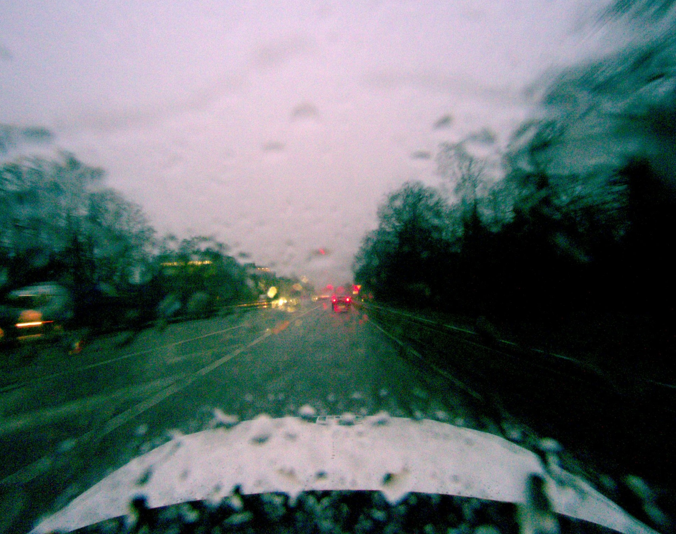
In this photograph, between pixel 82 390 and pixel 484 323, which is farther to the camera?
pixel 484 323

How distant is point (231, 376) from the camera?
6287mm

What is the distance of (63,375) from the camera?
6809 mm

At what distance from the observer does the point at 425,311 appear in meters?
25.5

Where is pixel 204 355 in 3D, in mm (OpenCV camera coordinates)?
(-3701, 2438, 8806)

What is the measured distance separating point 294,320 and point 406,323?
7608mm

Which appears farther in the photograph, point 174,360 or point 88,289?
point 88,289

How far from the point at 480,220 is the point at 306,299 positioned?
40.3 m

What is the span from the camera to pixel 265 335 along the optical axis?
509 inches

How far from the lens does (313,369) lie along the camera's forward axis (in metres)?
6.89

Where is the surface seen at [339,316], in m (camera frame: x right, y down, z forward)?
(0.13, 4.13, 26.84)

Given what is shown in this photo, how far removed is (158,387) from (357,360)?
166 inches

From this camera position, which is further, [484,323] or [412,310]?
[412,310]

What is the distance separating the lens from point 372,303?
47.9 meters

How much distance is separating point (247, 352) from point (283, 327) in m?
6.92

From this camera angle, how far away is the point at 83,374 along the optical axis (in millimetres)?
7092

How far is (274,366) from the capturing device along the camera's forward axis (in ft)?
23.1

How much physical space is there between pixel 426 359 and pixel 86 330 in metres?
18.2

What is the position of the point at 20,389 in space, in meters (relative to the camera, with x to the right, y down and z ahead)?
(-5.99, 2.28, 5.85)

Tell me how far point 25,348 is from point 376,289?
1557 inches

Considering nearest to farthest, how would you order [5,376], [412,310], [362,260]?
1. [5,376]
2. [412,310]
3. [362,260]

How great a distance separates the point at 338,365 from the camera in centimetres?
692

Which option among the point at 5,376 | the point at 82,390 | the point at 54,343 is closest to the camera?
the point at 82,390
